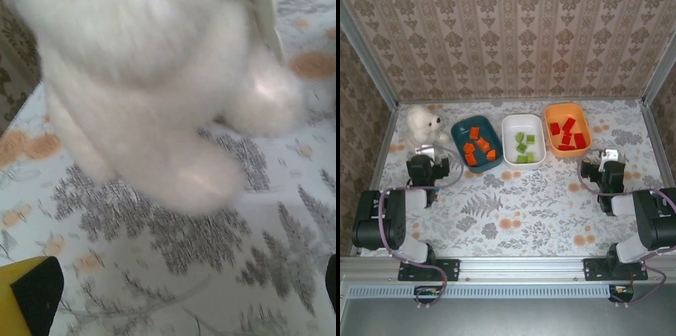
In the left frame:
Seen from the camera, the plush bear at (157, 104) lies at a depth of 11.6 centimetres.
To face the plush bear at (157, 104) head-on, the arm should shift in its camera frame up.
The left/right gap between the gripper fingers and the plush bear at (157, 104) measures 1.5 centimetres to the left.
